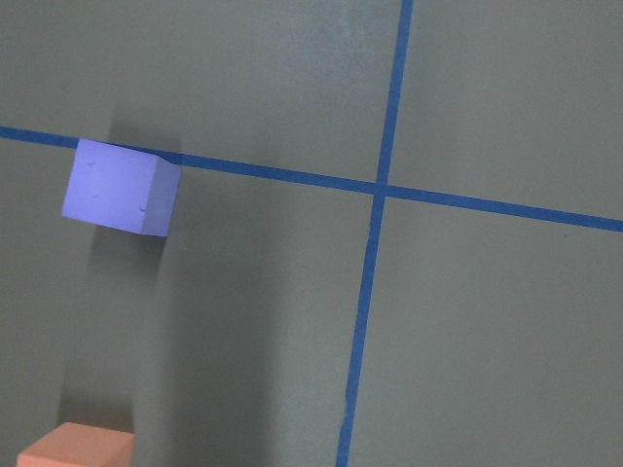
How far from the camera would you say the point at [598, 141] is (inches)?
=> 15.5 in.
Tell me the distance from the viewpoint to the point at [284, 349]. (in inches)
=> 15.2 in.
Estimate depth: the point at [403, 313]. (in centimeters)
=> 38.7 cm.
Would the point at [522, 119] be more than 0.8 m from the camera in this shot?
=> No.
